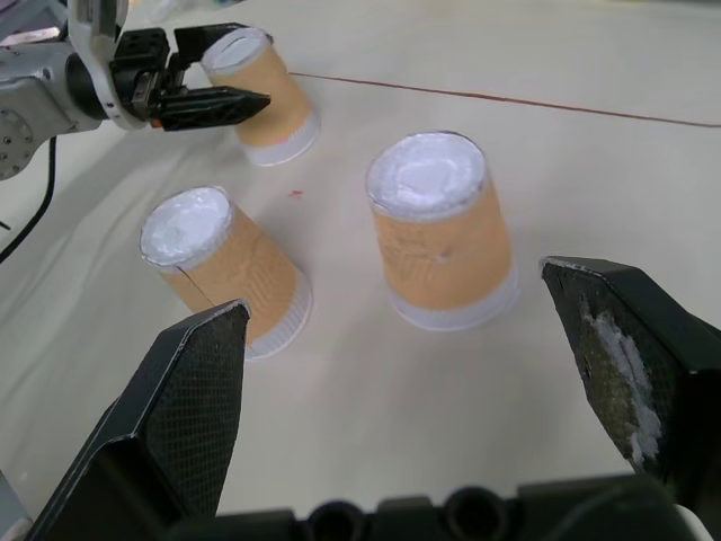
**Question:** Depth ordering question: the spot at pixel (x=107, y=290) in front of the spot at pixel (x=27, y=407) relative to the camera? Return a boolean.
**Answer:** false

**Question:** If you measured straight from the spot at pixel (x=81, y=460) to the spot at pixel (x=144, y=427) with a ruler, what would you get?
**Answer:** about 0.9 cm

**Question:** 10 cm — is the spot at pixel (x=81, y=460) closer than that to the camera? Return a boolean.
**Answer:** true

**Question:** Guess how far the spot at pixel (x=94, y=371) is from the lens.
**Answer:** about 28.5 cm

